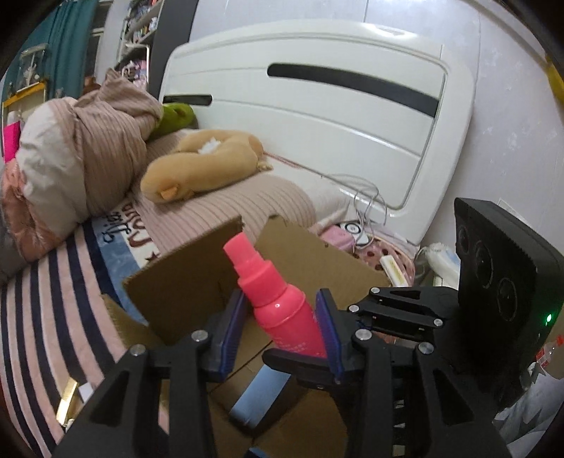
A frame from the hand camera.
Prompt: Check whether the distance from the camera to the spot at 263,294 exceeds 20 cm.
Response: No.

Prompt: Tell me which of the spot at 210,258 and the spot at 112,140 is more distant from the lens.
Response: The spot at 112,140.

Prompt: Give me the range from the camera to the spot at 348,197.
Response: ~52.0 cm.

